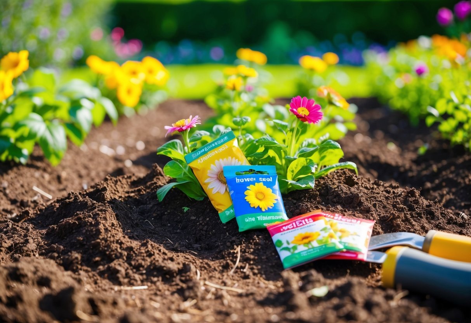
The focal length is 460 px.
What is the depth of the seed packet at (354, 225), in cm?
226.2
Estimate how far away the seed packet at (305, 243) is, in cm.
224.6
